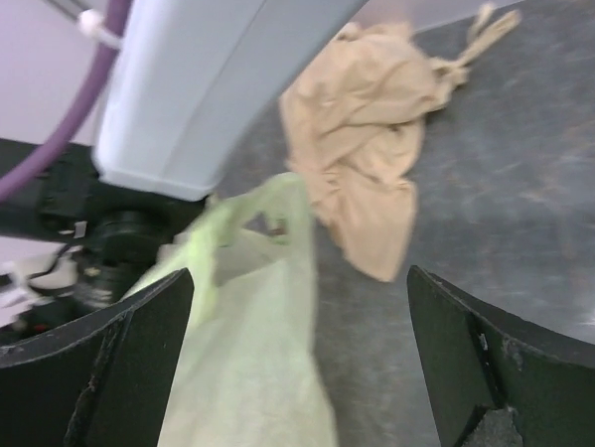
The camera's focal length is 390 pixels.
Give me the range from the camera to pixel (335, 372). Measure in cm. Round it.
43
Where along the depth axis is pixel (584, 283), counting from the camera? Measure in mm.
335
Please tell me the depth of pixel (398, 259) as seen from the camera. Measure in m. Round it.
0.43
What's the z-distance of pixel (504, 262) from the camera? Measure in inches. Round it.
15
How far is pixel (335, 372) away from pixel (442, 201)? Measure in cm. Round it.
22
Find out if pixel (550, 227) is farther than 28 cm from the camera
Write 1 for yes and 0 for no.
1
